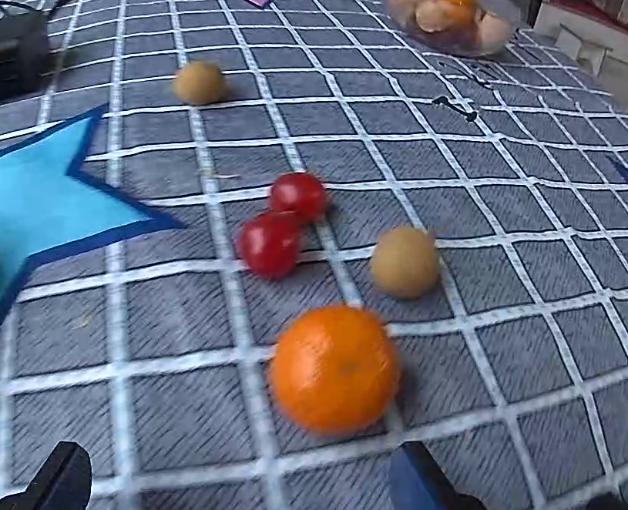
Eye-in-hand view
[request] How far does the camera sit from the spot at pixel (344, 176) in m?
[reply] 0.220 m
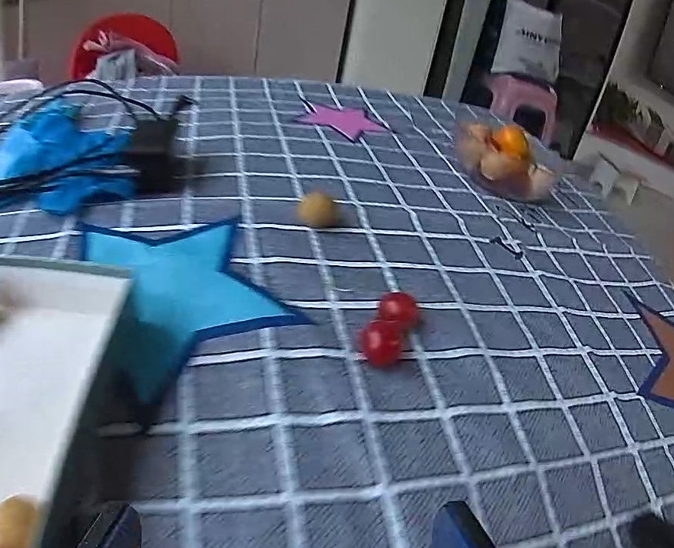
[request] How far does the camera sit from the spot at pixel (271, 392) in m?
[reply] 0.214 m
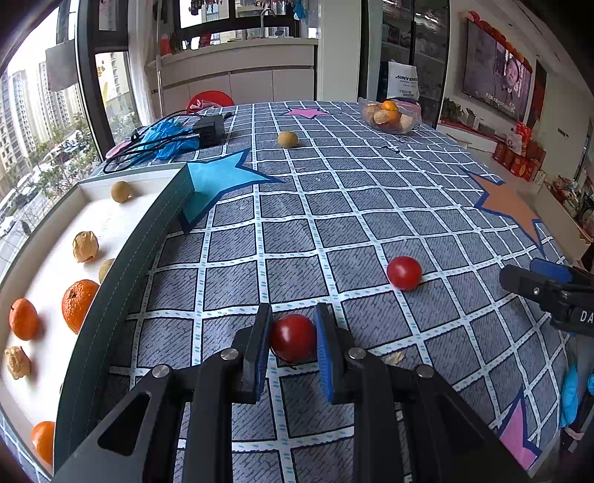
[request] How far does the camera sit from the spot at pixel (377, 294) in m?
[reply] 0.135 m
